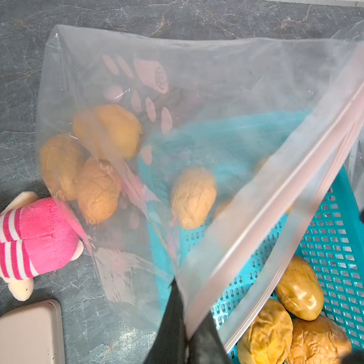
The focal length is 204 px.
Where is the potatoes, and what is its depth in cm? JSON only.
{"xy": [99, 189], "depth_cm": 25.8}
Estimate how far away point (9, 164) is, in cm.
31.5
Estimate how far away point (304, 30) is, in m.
0.450
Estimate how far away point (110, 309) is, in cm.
29.4
